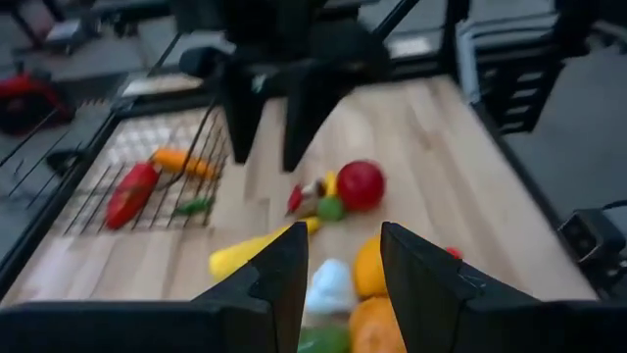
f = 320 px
(1) The small red fruit at pixel column 360, row 176 right of the gripper?
Solution: yes
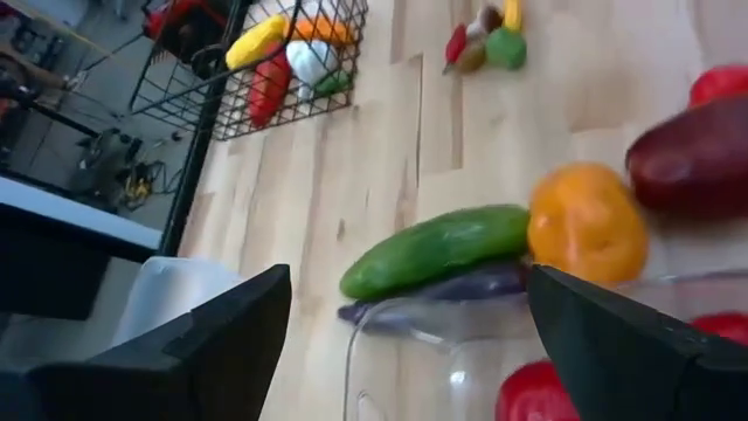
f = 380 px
(2) The round red tomato at pixel column 533, row 399 right of the gripper?
Solution: yes
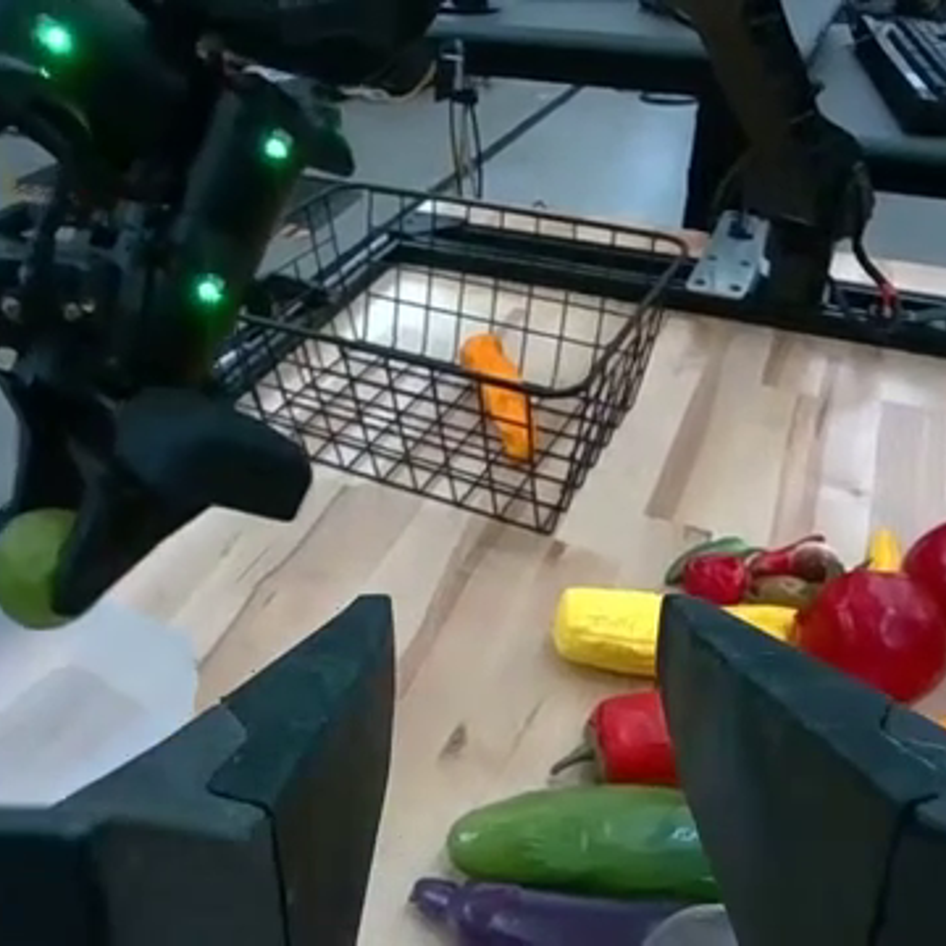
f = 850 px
(3) The green lime right of the gripper?
Solution: no
